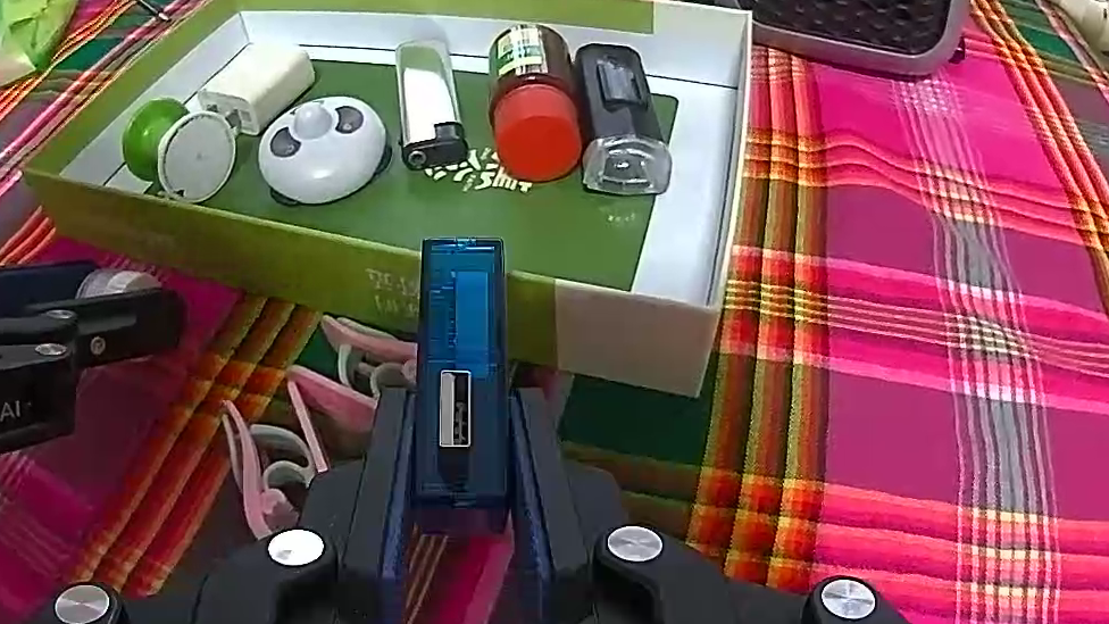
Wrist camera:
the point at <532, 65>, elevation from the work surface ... 3.4 centimetres
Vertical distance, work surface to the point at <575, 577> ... 7.2 centimetres
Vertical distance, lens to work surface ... 15.1 centimetres
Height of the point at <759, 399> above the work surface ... 0.0 centimetres
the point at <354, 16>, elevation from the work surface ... 2.0 centimetres
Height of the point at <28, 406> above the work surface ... 5.9 centimetres
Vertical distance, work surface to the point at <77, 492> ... 0.0 centimetres
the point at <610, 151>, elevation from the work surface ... 2.0 centimetres
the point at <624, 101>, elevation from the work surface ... 2.5 centimetres
